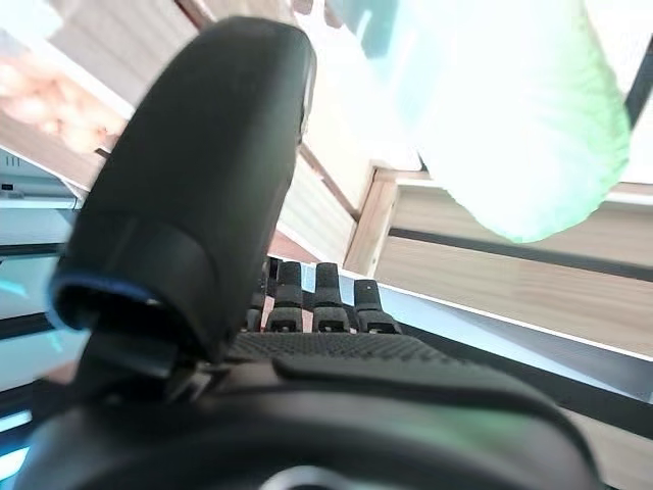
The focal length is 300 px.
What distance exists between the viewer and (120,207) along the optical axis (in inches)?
2.12

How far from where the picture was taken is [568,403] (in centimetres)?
27.3

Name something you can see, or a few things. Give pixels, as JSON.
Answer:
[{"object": "pale green leafy vegetable", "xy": [510, 111]}]

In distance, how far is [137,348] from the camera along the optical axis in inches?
2.06

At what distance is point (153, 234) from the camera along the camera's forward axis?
0.174ft

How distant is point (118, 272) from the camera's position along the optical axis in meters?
0.049

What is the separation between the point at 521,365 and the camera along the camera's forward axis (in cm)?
29.3
